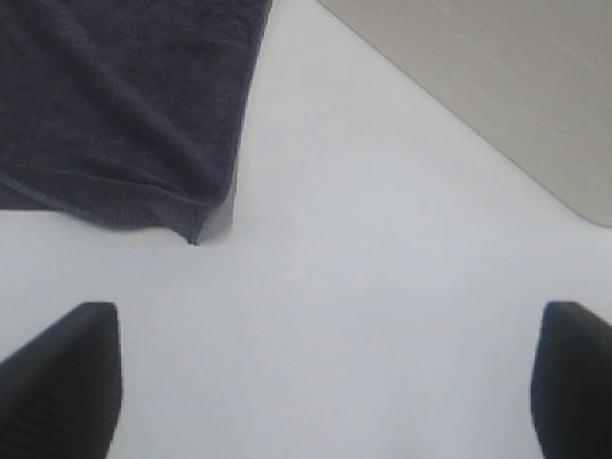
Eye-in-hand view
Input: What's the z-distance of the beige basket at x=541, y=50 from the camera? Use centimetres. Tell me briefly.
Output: The depth of the beige basket at x=541, y=50 is 35.7 cm.
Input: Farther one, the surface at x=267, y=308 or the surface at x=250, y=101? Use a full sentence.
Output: Between the surface at x=267, y=308 and the surface at x=250, y=101, the more distant from the lens is the surface at x=250, y=101.
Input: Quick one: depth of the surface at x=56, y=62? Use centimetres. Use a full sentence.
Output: The camera is separated from the surface at x=56, y=62 by 49.8 cm.
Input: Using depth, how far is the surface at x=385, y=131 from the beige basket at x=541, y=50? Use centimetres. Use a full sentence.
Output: The distance separating the surface at x=385, y=131 and the beige basket at x=541, y=50 is roughly 12.6 cm.
